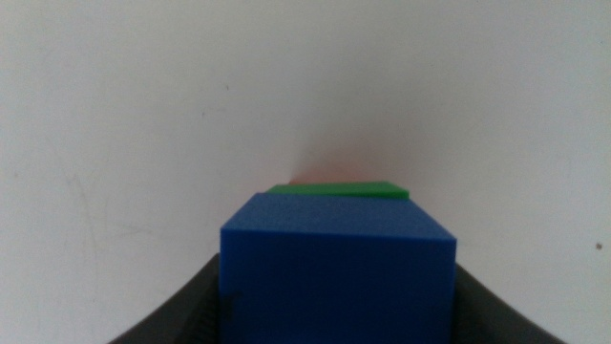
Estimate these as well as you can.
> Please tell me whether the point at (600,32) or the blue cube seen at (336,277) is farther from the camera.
the point at (600,32)
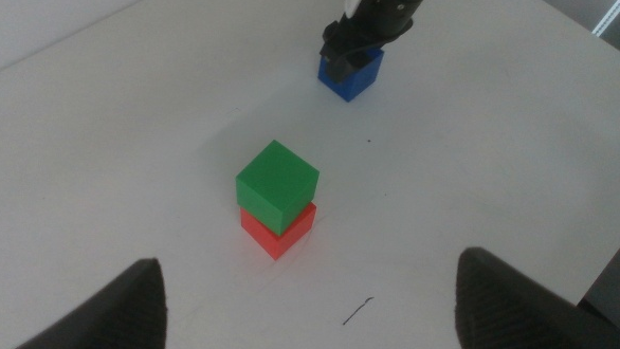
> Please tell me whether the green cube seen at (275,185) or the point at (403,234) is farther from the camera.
the point at (403,234)
